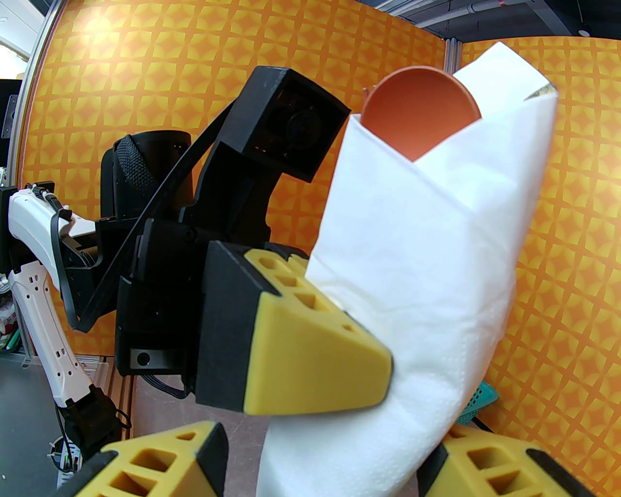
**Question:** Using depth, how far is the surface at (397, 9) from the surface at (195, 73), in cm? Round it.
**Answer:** 310

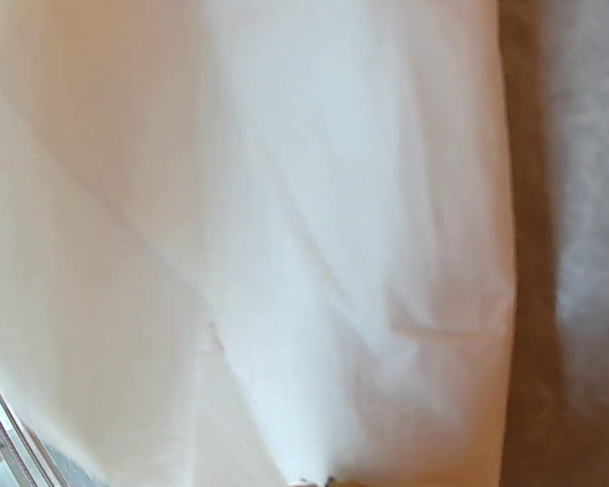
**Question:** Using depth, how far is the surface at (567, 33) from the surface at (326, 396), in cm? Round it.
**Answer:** 6

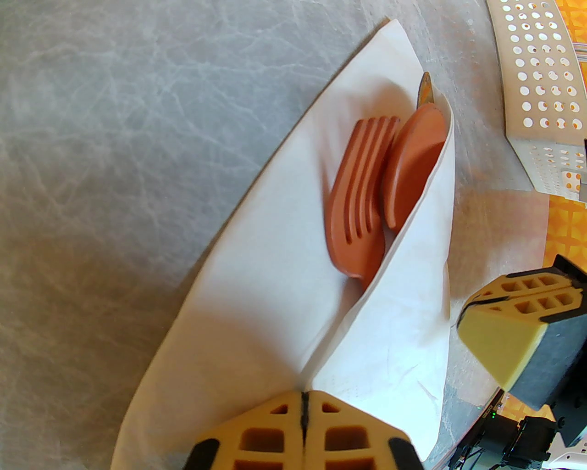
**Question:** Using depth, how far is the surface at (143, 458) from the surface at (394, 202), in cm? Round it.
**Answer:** 11

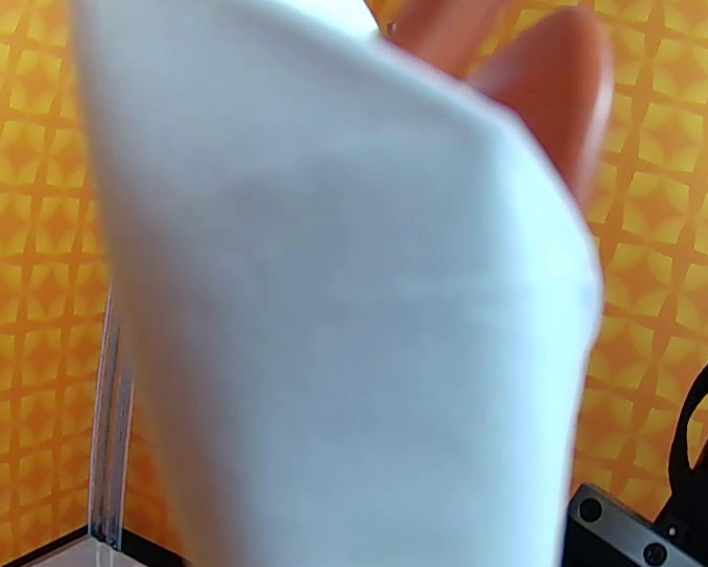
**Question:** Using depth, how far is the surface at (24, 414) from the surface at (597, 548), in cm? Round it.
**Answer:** 74

